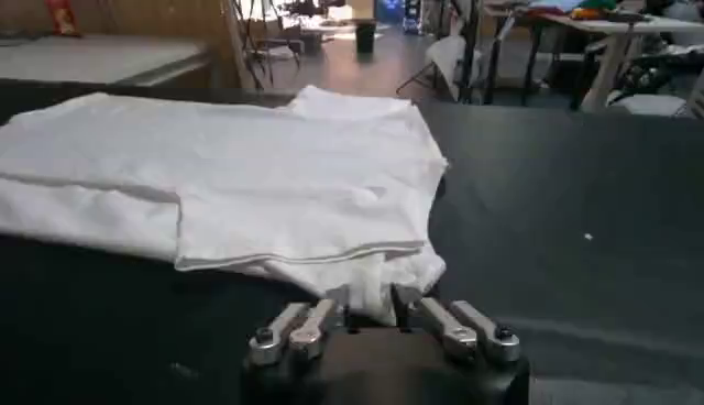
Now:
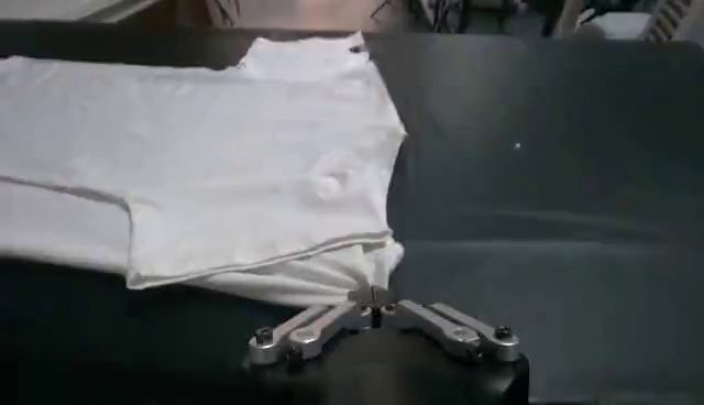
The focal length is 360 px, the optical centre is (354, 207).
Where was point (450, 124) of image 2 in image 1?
[498, 203]
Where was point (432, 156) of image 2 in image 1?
[479, 244]
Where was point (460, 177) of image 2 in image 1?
[519, 275]
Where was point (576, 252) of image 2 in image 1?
out of view
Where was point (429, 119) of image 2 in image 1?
[471, 195]
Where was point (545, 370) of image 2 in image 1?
out of view
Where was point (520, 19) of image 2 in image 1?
[543, 96]
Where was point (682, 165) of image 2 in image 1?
out of view
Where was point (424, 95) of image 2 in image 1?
[462, 166]
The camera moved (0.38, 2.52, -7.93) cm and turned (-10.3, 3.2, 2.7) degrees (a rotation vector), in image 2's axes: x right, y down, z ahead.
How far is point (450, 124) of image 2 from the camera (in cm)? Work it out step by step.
Match in image 1: (498, 203)
Lens distortion: small
With the camera's turn undone = (498, 203) rotated by (10.3, -3.2, -2.7) degrees = (476, 132)
Shift in x = 476 - 450 = 26 px
Pixels from centre = 476 - 354 = 122 px
Depth = (focal length × move right - pixels from centre × move ahead) / shift = (360 × 0.38 - 122 × (-7.93)) / 26 = (136.8 - (-967.46)) / 26 = 1104.26 / 26 = 42.5 cm
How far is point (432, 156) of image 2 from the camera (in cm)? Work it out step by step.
Match in image 1: (479, 244)
Lens distortion: small
With the camera's turn undone = (479, 244) rotated by (10.3, -3.2, -2.7) degrees = (457, 174)
Shift in x = 457 - 432 = 25 px
Pixels from centre = 457 - 354 = 103 px
Depth = (focal length × move right - pixels from centre × move ahead) / shift = (360 × 0.38 - 103 × (-7.93)) / 25 = (136.8 - (-816.79)) / 25 = 953.59 / 25 = 38.1 cm
